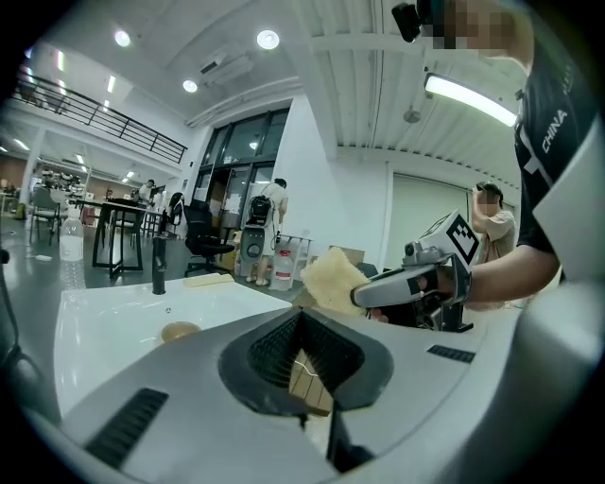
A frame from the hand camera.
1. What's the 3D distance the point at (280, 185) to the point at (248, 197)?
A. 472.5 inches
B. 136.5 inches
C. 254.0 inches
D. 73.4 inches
D
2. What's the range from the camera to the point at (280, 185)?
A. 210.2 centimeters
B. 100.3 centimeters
A
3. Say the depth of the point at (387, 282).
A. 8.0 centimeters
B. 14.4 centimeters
B
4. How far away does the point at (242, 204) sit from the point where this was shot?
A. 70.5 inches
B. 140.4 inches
B
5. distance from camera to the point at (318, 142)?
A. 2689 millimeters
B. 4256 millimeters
A
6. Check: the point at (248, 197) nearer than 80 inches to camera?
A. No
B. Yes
A
